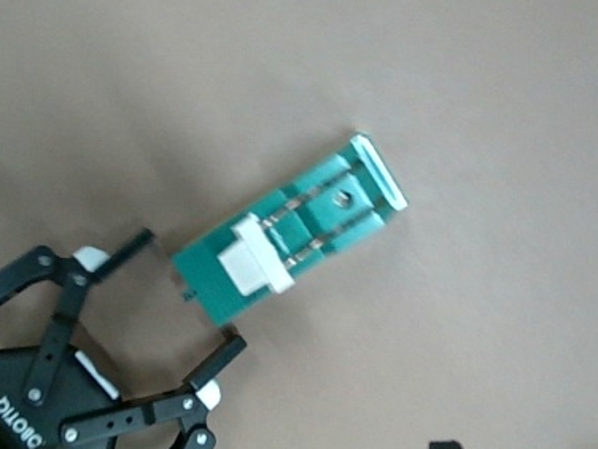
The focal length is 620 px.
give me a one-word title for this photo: gripper
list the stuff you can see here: black gripper, teal device with white handle, small dark object at the bottom edge
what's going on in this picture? a black robot gripper is open next to a teal device with a white t-shaped handle, lying on a plain beige-grey surface.
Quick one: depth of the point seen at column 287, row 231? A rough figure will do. ~0.31 metres.
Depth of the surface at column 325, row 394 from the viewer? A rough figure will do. ~0.35 metres.
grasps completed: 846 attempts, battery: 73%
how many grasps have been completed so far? 846 grasp attempts have been completed.
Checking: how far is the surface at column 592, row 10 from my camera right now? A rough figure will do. ~0.34 metres.
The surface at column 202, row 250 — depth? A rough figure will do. ~0.31 metres.
